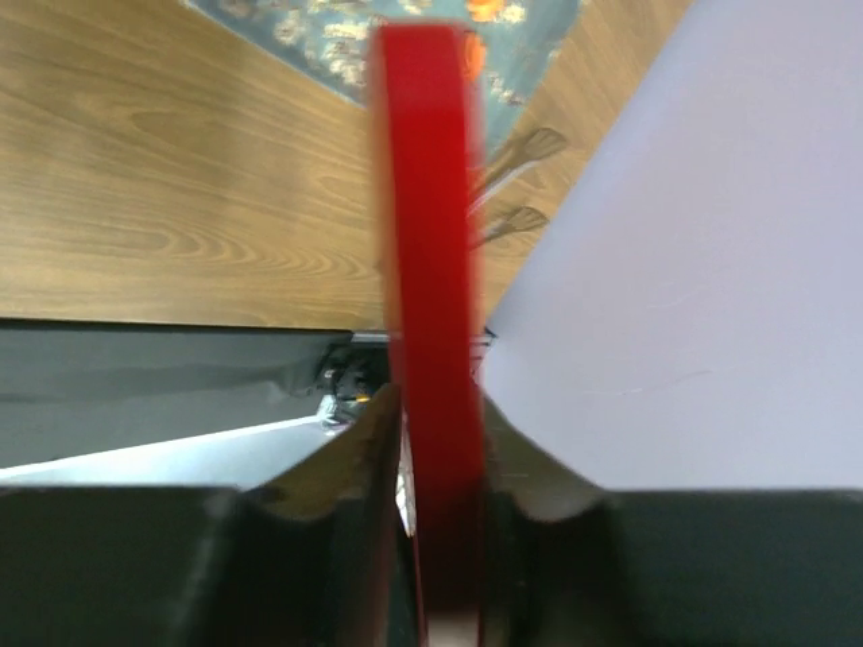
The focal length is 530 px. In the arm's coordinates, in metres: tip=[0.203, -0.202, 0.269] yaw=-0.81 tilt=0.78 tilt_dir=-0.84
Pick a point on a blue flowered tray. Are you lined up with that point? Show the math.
Blue flowered tray: pixel (318, 37)
Spot straight below the gripper: (66, 71)
Error right in the picture ≈ 0.148 m
Error up in the picture ≈ -0.026 m (measured in the arm's xy plane; from this camera angle, the point appears above the landing spot)
Picture right, in the arm's axes = (cos(yaw), sin(yaw)) = (cos(-0.81), sin(-0.81)) = (0.689, -0.724)
Picture up, in the arm's axes = (-sin(yaw), cos(yaw)) = (0.724, 0.689)
Move = error right × picture right + error up × picture up = 0.148 × (0.689, -0.724) + (-0.026) × (0.724, 0.689) = (0.083, -0.125) m
New position = tip + move = (0.203, -0.202) + (0.083, -0.125) = (0.286, -0.327) m
Distance to move = √(0.083² + (-0.125)²) = 0.150 m
Lined up (within 0.02 m)? 0.150 ≥ 0.02, so no
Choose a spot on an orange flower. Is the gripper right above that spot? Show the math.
Orange flower: pixel (478, 59)
Spot straight below the gripper: (66, 71)
Error right in the picture ≈ 0.305 m
Error up in the picture ≈ -0.093 m (measured in the arm's xy plane; from this camera angle, the point appears above the landing spot)
Picture right, in the arm's axes = (cos(yaw), sin(yaw)) = (cos(-0.81), sin(-0.81)) = (0.689, -0.724)
Picture up, in the arm's axes = (-sin(yaw), cos(yaw)) = (0.724, 0.689)
Move = error right × picture right + error up × picture up = 0.305 × (0.689, -0.724) + (-0.093) × (0.724, 0.689) = (0.143, -0.285) m
New position = tip + move = (0.203, -0.202) + (0.143, -0.285) = (0.346, -0.487) m
Distance to move = √(0.143² + (-0.285)²) = 0.319 m
Lined up (within 0.02 m)? 0.319 ≥ 0.02, so no
